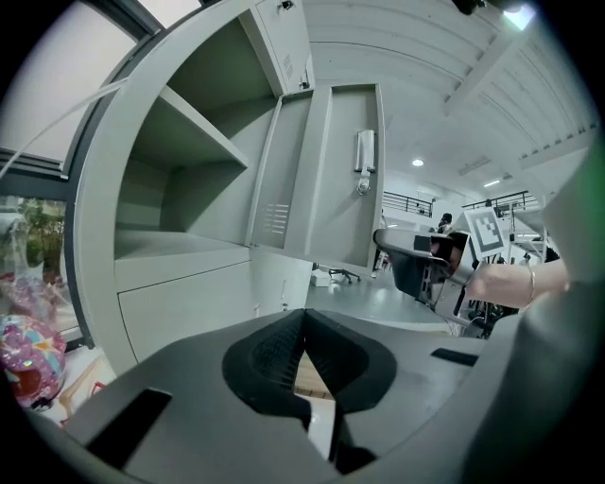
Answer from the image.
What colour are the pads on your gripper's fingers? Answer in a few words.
Black
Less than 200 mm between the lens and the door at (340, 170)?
nope
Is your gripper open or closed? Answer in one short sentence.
My gripper looks closed, with its fingertips together.
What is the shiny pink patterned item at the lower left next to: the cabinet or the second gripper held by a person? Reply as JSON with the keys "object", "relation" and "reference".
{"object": "shiny pink patterned item", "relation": "next to", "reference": "cabinet"}
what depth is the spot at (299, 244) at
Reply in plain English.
I'd estimate 293 mm.
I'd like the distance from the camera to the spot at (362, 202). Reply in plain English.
It's roughly 276 mm from the lens.
